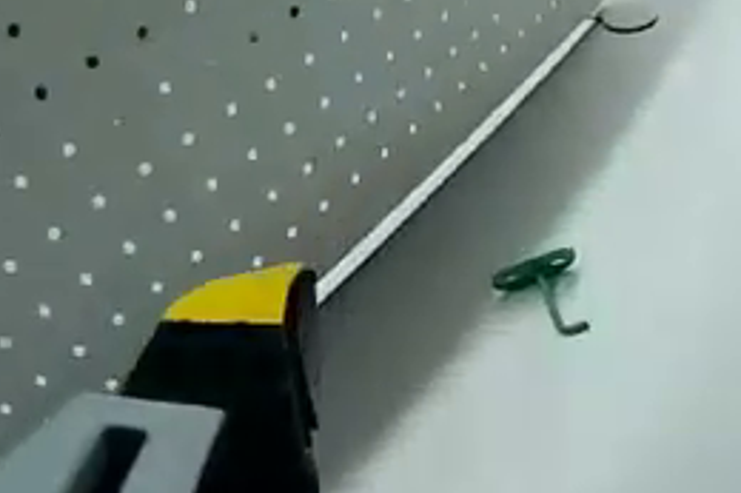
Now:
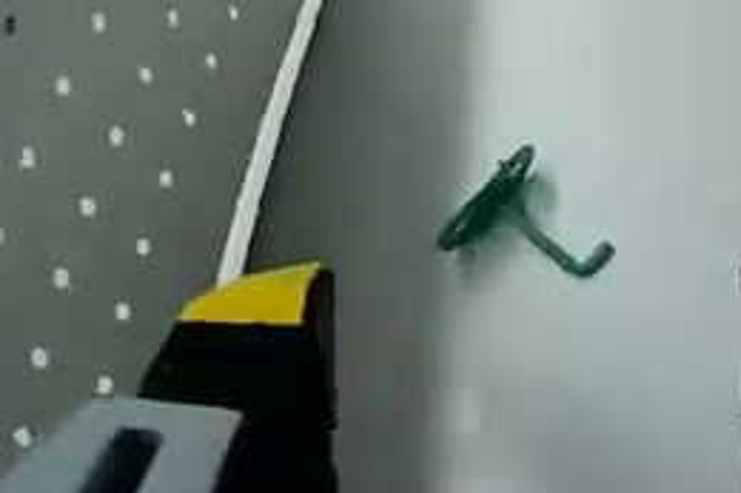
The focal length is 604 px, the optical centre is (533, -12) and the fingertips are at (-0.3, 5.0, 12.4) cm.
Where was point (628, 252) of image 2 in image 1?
[607, 334]
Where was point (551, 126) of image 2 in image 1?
[597, 250]
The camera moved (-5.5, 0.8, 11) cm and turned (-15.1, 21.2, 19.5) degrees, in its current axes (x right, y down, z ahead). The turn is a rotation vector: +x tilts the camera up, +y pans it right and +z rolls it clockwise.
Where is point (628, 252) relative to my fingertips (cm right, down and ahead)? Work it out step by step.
In image 1: (607, 334)
Lens distortion: too large to triangulate
Estimated depth ≈ 17.2 cm
Right of the camera ≈ 2.9 cm
Down from the camera ≈ 8.1 cm
From the fingertips = (right, down, depth) - fingertips = (2.9, 8.1, 17.2) - (-0.3, 5.0, 12.4) = (3.2, 3.1, 4.8) cm
Between the fingers? no
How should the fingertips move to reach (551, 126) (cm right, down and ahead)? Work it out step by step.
In image 1: (597, 250)
Lens distortion: too large to triangulate
Estimated depth ≈ 21.3 cm
Right of the camera = (x - centre x) × depth / focal length = (551 - 533) × 21.3 / 604 = 0.6 cm
Down from the camera = (y - centre y) × depth / focal length = (126 - (-12)) × 21.3 / 604 = 4.9 cm
From the fingertips = (right, down, depth) - fingertips = (0.6, 4.9, 21.3) - (-0.3, 5.0, 12.4) = (0.9, -0.1, 8.9) cm
Between the fingers? no
